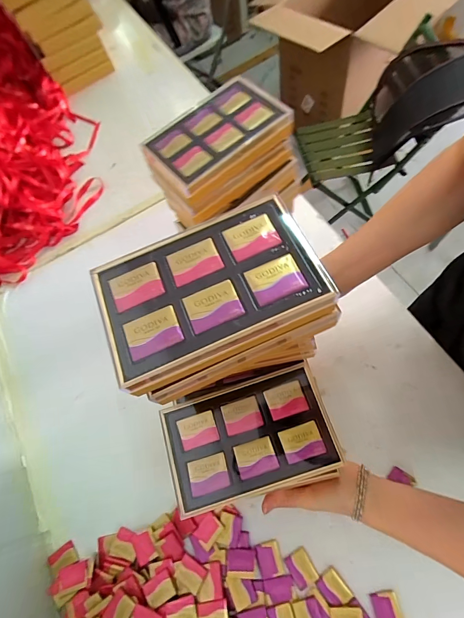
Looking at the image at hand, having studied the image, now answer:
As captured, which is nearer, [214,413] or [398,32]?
[214,413]

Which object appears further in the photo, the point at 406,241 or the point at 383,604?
the point at 383,604

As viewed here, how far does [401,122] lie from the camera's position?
3.660 feet

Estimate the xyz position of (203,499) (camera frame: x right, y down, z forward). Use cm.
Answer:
(-2.8, 18.7, 31.9)

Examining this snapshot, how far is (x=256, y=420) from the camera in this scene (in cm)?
33.8

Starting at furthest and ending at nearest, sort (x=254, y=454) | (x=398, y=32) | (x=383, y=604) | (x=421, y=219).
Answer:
(x=398, y=32) → (x=383, y=604) → (x=421, y=219) → (x=254, y=454)

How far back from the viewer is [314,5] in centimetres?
145.8

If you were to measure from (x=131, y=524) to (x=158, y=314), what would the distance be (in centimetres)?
44.0

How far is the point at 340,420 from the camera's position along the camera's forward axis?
52.2cm

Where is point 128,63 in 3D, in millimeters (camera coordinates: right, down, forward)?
(-315, -752, 997)

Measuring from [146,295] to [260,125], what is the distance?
0.939 feet

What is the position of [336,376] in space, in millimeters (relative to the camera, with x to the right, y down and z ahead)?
(173, 112, 541)

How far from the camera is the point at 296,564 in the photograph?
0.45m

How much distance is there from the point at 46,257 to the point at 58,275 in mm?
60

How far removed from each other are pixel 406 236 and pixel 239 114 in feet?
0.83

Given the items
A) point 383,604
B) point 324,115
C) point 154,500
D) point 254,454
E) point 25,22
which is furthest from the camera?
point 324,115

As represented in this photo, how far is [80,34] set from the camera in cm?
87.6

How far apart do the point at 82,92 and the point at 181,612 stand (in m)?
1.23

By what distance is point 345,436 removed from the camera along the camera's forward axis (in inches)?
20.23

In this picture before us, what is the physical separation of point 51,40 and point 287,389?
106.8 centimetres

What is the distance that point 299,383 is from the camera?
0.34 meters

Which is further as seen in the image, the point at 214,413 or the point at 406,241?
the point at 406,241

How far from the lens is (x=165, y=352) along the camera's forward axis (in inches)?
9.07
